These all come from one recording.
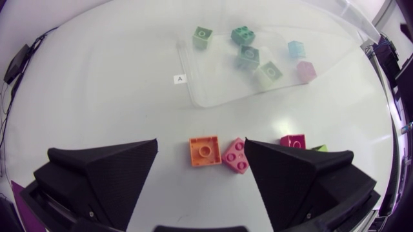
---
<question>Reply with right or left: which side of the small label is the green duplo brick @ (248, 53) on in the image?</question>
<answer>Right</answer>
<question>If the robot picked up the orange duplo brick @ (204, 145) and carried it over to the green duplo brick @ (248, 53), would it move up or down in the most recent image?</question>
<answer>Up</answer>
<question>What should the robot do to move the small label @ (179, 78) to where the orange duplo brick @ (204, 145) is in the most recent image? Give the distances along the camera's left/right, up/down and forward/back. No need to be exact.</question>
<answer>Right 1 in; down 3 in; back 2 in</answer>
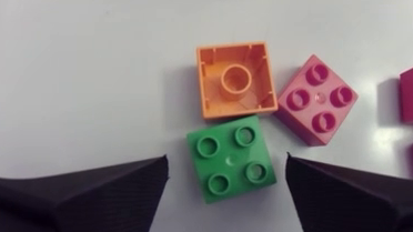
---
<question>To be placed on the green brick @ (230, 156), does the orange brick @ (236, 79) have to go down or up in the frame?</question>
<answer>Down</answer>
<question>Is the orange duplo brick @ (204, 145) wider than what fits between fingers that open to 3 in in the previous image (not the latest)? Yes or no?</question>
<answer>No</answer>
